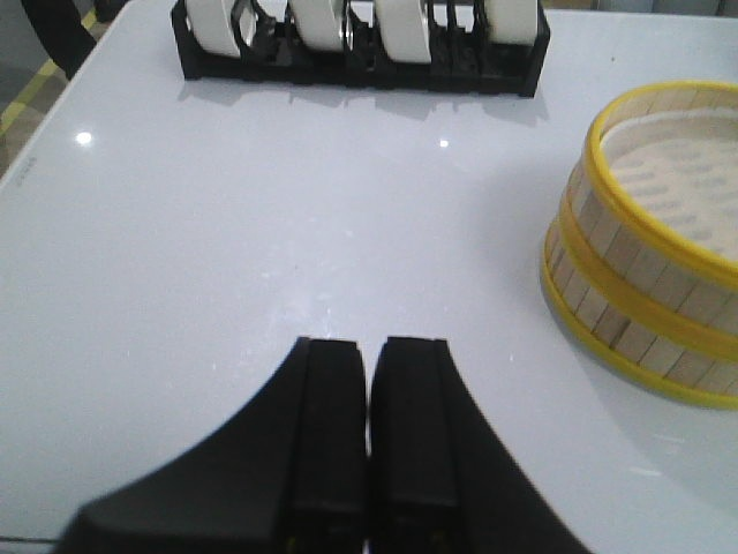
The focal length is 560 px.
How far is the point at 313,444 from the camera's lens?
0.273ft

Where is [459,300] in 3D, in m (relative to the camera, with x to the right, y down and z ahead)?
(0.071, 0.039, 0.450)

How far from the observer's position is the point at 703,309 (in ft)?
1.099

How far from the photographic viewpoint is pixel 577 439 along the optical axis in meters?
0.375

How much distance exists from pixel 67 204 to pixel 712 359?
0.520m

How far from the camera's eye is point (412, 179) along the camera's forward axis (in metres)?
0.549

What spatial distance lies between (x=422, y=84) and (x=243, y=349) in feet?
1.263

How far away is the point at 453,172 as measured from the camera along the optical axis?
22.01 inches

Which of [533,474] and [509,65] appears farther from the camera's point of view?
[509,65]

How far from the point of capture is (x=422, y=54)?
2.056ft

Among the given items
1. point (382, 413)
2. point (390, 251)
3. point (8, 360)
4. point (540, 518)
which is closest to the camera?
point (540, 518)

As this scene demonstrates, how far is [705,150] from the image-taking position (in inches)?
17.34

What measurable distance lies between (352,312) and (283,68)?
0.338 metres

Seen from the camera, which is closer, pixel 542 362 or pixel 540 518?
pixel 540 518

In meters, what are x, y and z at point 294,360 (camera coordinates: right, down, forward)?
(-0.014, 0.020, 0.103)

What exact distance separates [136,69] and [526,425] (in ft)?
1.891

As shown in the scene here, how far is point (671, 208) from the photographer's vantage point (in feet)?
1.301

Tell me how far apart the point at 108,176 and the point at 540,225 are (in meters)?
0.404

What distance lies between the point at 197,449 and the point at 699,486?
15.01 inches

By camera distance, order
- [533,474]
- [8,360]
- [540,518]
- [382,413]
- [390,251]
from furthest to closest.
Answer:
1. [390,251]
2. [8,360]
3. [533,474]
4. [382,413]
5. [540,518]

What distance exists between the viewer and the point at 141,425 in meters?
0.370

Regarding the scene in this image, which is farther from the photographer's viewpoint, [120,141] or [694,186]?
[120,141]

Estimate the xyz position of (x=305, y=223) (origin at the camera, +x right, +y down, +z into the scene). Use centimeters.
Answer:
(-5.8, -2.5, 50.3)
